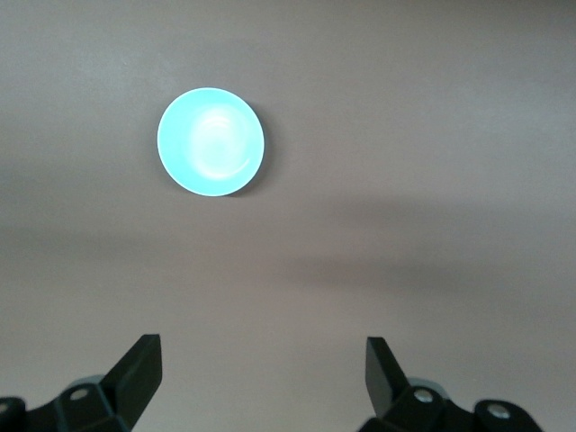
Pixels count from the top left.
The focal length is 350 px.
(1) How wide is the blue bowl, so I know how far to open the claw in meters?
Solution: 0.121
